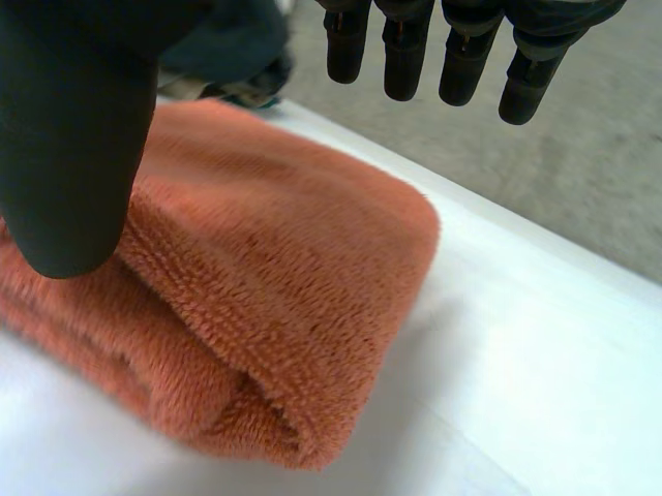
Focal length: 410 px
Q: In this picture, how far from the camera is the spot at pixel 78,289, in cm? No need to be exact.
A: 12 centimeters
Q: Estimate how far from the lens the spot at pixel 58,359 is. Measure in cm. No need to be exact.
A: 13 centimeters
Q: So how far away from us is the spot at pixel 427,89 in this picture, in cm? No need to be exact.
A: 67 centimeters
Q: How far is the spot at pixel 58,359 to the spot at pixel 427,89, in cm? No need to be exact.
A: 66 centimeters
